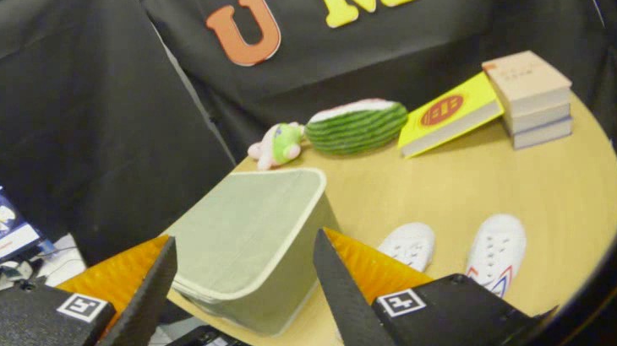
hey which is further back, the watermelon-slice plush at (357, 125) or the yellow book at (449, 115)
Of the watermelon-slice plush at (357, 125) and the yellow book at (449, 115), the one farther from the camera is the watermelon-slice plush.

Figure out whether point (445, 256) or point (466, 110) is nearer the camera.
Weighing point (466, 110) against point (445, 256) for camera distance, the nearer is point (445, 256).

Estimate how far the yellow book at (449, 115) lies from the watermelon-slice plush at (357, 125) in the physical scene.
As the crow flies, the watermelon-slice plush at (357, 125) to the yellow book at (449, 115) is 240 mm.

